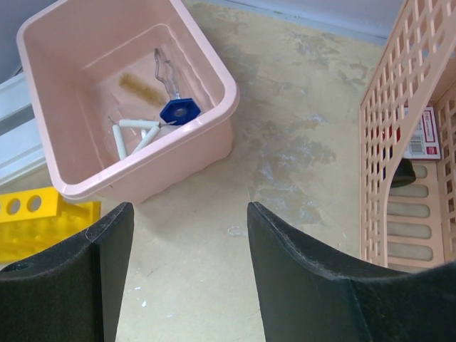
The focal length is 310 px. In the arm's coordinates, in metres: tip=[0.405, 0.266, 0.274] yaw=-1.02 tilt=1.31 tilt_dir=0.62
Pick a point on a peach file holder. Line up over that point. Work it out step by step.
Peach file holder: at (427, 71)
Going straight down, the gripper lands at: (247, 268)
Gap right in the picture: about 0.153 m
Gap up in the picture: about 0.106 m
Picture right, in the arm's axes = (cos(yaw), sin(yaw)) = (cos(-1.02), sin(-1.02)) = (0.523, -0.852)
Picture up, in the arm's axes = (-sin(yaw), cos(yaw)) = (0.852, 0.523)
Move = gap right * picture right + gap up * picture up = 0.153 * (0.523, -0.852) + 0.106 * (0.852, 0.523) = (0.170, -0.075) m
New position = tip + move = (0.405, 0.266) + (0.170, -0.075) = (0.575, 0.191) m
Length of the move = sqrt(0.170^2 + (-0.075)^2) = 0.186 m
Lined up before moving (within 0.02 m)? 0.186 >= 0.02, so no
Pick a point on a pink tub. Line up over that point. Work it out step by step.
Pink tub: at (37, 100)
Going straight down, the gripper lands at: (247, 268)
Gap right in the picture: about -0.217 m
Gap up in the picture: about 0.183 m
Picture right, in the arm's axes = (cos(yaw), sin(yaw)) = (cos(-1.02), sin(-1.02)) = (0.523, -0.852)
Picture up, in the arm's axes = (-sin(yaw), cos(yaw)) = (0.852, 0.523)
Move = gap right * picture right + gap up * picture up = -0.217 * (0.523, -0.852) + 0.183 * (0.852, 0.523) = (0.042, 0.281) m
New position = tip + move = (0.405, 0.266) + (0.042, 0.281) = (0.447, 0.547) m
Length of the move = sqrt(0.042^2 + 0.281^2) = 0.284 m
Lined up before moving (within 0.02 m)? 0.284 >= 0.02, so no
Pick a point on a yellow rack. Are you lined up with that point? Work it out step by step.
Yellow rack: at (3, 221)
Going straight down, the gripper lands at: (247, 268)
Gap right in the picture: about -0.292 m
Gap up in the picture: about 0.056 m
Picture right, in the arm's axes = (cos(yaw), sin(yaw)) = (cos(-1.02), sin(-1.02)) = (0.523, -0.852)
Picture up, in the arm's axes = (-sin(yaw), cos(yaw)) = (0.852, 0.523)
Move = gap right * picture right + gap up * picture up = -0.292 * (0.523, -0.852) + 0.056 * (0.852, 0.523) = (-0.105, 0.278) m
New position = tip + move = (0.405, 0.266) + (-0.105, 0.278) = (0.300, 0.544) m
Length of the move = sqrt((-0.105)^2 + 0.278^2) = 0.297 m
Lined up (within 0.02 m)? 0.297 >= 0.02, so no
